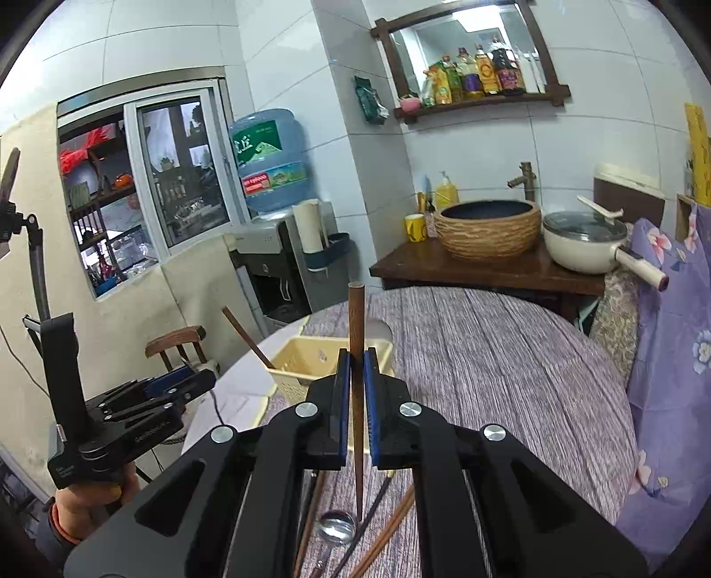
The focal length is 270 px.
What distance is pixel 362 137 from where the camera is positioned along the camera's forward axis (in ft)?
2.955

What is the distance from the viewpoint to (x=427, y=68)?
0.868 metres

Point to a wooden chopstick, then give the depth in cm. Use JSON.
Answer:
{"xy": [356, 320], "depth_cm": 11.6}

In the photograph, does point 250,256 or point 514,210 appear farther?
point 250,256

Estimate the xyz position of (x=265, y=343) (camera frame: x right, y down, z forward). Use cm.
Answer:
(-22.6, 13.8, 64.1)

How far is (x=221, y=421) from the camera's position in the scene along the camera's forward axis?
0.417m

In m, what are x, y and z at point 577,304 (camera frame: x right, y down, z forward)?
(0.632, 0.051, 0.595)

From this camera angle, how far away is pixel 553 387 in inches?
12.65

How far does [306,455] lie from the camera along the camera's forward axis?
6.3 cm

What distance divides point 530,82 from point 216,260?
1393 mm

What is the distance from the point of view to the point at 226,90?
901mm

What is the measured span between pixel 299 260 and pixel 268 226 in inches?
6.40

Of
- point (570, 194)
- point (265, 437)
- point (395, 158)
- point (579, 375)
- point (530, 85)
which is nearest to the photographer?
point (265, 437)

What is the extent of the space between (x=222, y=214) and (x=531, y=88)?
133.4 cm

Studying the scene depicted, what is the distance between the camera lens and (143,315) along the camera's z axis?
2.538 feet

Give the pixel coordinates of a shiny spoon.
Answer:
(338,527)

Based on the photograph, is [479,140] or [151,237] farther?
[479,140]

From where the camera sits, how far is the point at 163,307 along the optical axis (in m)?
0.838

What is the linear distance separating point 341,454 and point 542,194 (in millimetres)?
1165
